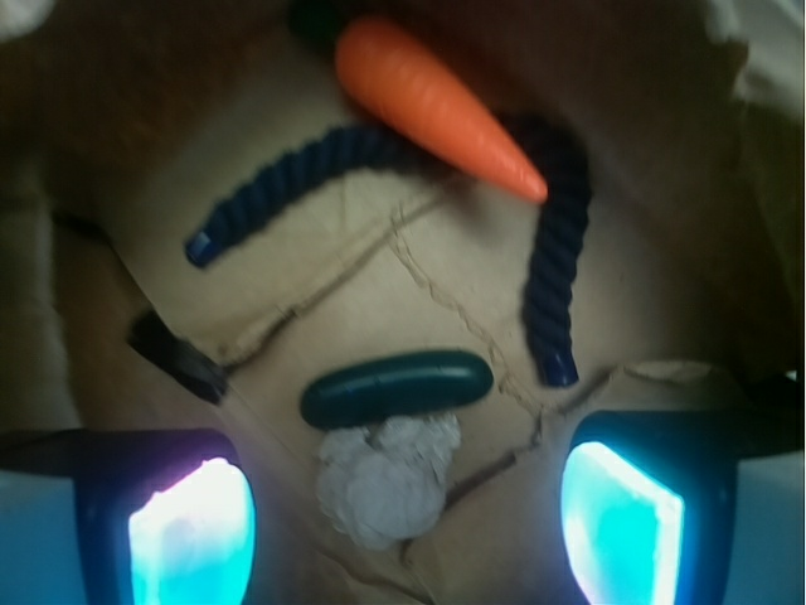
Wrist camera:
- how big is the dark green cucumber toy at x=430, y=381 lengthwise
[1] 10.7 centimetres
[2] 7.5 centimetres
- 2
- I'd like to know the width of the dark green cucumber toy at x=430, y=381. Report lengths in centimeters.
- 2.1 centimetres
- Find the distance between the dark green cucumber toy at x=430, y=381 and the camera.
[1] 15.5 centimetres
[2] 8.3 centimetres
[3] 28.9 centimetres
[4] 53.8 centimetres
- 1
